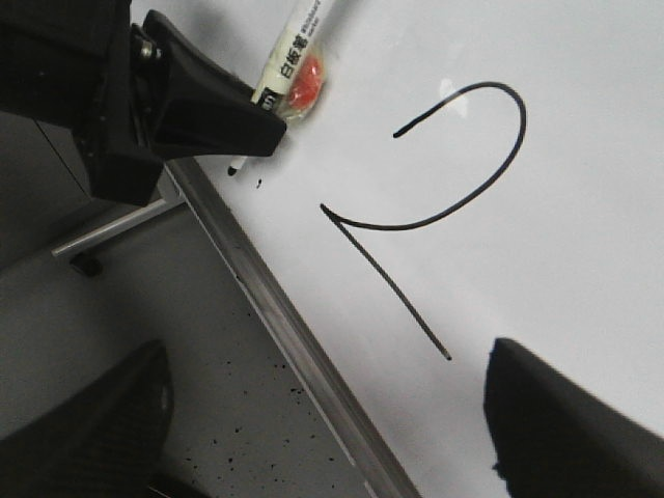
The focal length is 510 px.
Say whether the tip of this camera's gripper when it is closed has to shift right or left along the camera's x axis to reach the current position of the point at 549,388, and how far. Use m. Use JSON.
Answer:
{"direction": "right", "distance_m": 0.037}

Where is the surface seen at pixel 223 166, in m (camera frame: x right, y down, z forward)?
(-0.071, -0.045, 0.322)

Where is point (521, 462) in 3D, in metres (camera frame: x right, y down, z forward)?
(0.036, 0.044, 0.100)

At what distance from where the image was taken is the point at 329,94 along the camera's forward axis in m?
0.269

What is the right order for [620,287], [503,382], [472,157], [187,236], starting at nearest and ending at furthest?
[503,382], [620,287], [472,157], [187,236]

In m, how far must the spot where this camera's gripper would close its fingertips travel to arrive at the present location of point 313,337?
0.162

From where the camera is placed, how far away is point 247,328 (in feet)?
3.985

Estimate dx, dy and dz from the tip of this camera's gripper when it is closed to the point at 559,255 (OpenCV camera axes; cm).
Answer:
(8.7, -2.5, 8.2)

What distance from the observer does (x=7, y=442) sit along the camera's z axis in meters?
0.073

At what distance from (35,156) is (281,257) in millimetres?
1005

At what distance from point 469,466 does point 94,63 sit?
22.4 centimetres

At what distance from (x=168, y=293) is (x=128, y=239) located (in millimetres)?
205

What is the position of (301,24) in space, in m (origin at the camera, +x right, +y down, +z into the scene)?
(-0.017, -0.104, 0.248)

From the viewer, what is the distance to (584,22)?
193 mm

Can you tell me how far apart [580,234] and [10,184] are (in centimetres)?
121.2

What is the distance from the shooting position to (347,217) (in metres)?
0.262

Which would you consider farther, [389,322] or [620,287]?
[389,322]

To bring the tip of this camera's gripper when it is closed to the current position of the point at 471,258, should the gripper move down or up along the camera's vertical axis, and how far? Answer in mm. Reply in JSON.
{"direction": "up", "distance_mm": 23}

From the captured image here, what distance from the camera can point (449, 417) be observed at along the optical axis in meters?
0.229

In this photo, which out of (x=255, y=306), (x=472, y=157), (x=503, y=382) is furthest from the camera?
(x=255, y=306)

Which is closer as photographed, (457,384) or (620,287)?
(620,287)

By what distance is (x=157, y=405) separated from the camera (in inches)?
4.11

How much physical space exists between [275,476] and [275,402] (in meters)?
0.148

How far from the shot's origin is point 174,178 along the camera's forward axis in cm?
34.4

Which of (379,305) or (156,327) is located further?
(156,327)

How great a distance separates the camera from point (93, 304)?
126.8cm

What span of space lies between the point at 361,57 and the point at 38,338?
1.260 meters
